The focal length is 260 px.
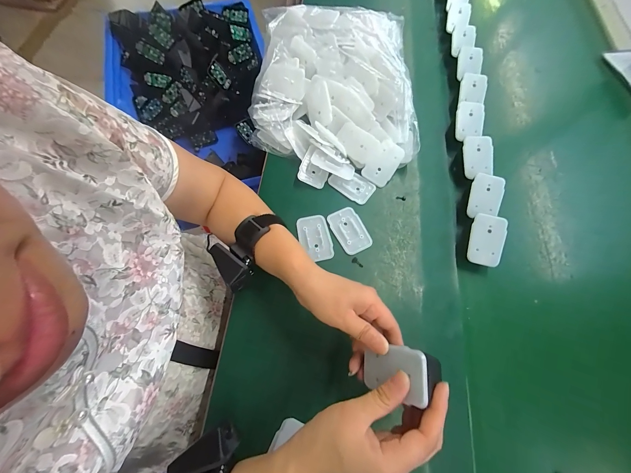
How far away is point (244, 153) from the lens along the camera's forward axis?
27.19 inches

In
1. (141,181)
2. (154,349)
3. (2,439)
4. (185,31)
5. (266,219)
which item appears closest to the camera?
(2,439)

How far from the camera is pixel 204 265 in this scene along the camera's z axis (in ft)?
1.464

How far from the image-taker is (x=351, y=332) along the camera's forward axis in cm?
25.9

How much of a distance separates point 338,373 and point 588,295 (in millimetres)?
630

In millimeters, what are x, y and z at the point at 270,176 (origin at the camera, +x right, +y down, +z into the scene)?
(-72, -95, 421)

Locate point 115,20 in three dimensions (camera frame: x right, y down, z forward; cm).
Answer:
(-49.4, -53.4, 65.4)

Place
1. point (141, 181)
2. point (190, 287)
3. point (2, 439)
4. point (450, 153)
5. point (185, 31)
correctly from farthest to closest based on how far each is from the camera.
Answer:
point (185, 31), point (450, 153), point (190, 287), point (141, 181), point (2, 439)

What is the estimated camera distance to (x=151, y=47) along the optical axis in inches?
25.70

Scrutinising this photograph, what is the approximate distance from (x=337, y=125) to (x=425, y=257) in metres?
0.246

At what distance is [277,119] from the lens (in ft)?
1.365

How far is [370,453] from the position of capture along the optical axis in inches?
7.91

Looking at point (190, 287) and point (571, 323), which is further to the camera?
point (571, 323)

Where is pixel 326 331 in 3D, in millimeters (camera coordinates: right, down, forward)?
(13, 117, 325)

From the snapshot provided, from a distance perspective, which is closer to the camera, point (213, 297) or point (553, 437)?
point (213, 297)

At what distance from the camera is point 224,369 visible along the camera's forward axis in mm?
310

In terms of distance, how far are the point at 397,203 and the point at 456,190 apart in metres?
0.106

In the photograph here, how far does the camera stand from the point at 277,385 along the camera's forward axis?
1.014ft

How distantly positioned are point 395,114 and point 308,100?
0.477ft

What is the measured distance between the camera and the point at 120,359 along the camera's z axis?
224mm

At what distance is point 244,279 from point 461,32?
24.12 inches

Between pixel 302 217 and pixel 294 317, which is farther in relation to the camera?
pixel 302 217

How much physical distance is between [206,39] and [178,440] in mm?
845
